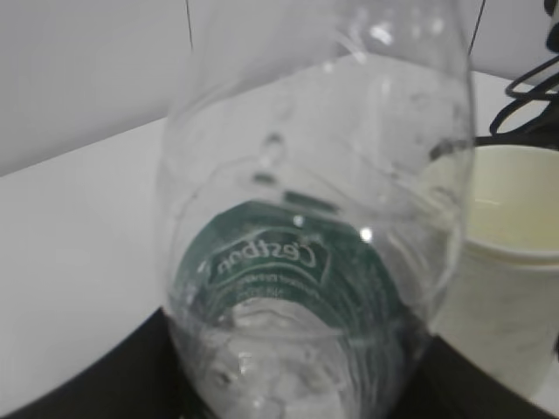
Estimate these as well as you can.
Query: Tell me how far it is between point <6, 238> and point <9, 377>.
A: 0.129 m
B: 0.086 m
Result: A
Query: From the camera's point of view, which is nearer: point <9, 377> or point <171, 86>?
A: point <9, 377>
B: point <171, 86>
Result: A
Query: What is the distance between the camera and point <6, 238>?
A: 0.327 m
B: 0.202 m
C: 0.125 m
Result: A
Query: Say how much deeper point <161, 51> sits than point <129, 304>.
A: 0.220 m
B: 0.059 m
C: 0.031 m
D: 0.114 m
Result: A
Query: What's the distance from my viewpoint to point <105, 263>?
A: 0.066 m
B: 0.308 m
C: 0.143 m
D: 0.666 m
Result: B
